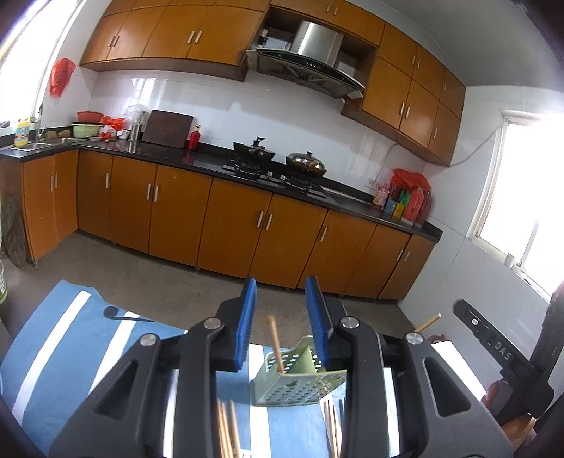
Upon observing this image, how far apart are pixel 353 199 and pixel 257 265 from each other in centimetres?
109.4

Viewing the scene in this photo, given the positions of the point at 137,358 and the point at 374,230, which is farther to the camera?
the point at 374,230

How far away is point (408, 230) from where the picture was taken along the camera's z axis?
5.142 ft

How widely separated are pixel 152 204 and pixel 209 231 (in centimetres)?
44.2

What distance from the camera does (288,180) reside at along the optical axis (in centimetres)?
153.0

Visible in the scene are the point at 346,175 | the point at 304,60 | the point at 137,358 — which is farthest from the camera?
the point at 346,175

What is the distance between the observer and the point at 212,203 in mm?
1310

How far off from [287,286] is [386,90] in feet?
5.783

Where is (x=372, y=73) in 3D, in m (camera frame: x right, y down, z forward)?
(0.704, -1.213, 1.238)

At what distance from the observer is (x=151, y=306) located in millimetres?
1074

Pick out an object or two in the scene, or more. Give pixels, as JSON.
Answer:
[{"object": "round wooden chopstick", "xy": [275, 344]}, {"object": "blue-and-white striped cloth", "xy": [63, 338]}]

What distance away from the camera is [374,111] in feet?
4.492

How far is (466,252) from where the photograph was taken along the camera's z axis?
1.303 m

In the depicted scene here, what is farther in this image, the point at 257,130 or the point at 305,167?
the point at 257,130

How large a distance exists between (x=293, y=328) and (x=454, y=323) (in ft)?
4.388

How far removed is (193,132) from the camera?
155.6 centimetres

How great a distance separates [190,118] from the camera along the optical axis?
1.542 metres

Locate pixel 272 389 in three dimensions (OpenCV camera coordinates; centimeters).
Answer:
(-1.2, 22.5, 24.4)
